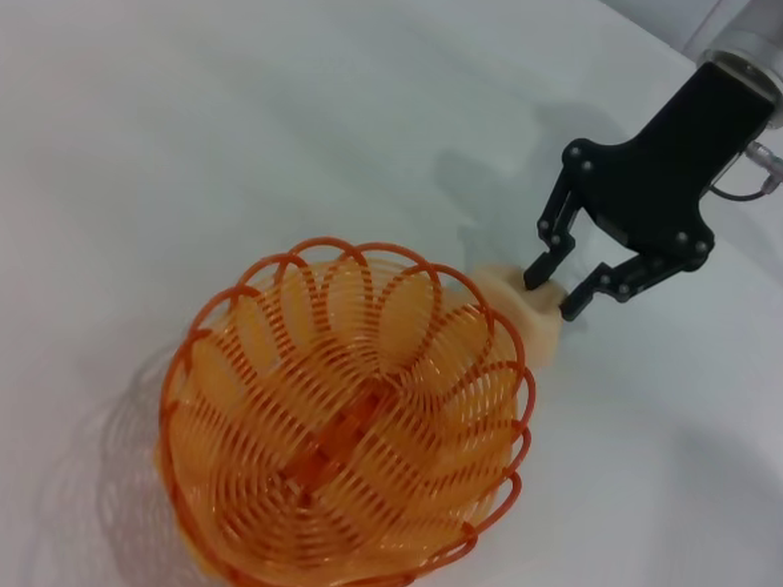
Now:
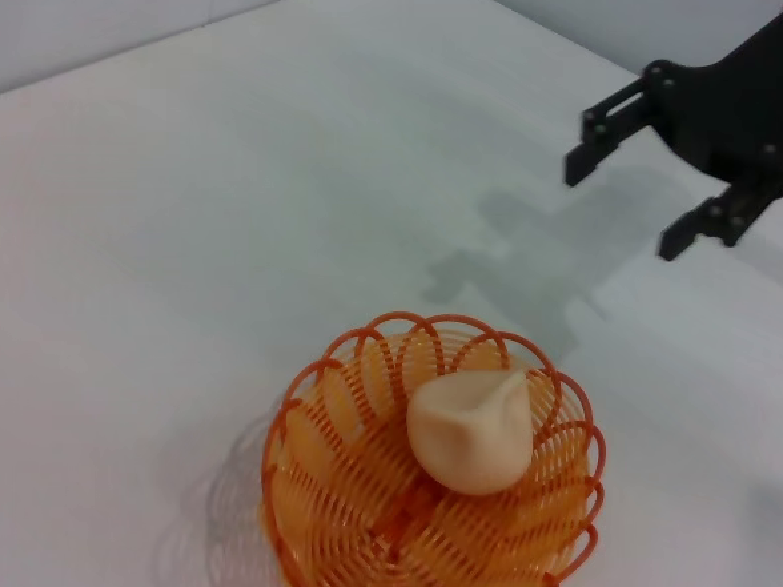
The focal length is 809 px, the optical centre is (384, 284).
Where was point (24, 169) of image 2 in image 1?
out of view
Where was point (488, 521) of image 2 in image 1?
[408, 463]
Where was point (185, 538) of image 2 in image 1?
[74, 475]
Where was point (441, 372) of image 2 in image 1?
[369, 303]
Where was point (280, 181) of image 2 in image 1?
[205, 85]
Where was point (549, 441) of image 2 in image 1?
[478, 380]
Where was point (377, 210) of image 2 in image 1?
[311, 125]
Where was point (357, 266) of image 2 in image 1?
[286, 185]
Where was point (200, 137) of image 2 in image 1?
[116, 29]
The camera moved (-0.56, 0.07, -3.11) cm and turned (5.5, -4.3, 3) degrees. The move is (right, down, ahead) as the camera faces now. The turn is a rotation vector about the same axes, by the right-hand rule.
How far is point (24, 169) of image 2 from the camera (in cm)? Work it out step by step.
Same point in image 1: out of view, so can't triangulate
Depth by eye: about 45.0 cm
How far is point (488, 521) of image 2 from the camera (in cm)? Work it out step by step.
Same point in image 1: (408, 463)
Lens distortion: small
Without the rotation = (408, 463) rotated by (-5.5, 4.3, -3) degrees = (482, 545)
Parallax in y = 545 - 521 = 24 px
Pixels from centre = 545 - 284 = 261 px
Depth = (focal length * move down - pixels from centre * move ahead) / parallax = (809 * 0.07 - 261 * (-3.11)) / 24 = (56.63 - (-811.71)) / 24 = 868.34 / 24 = 36.2 cm
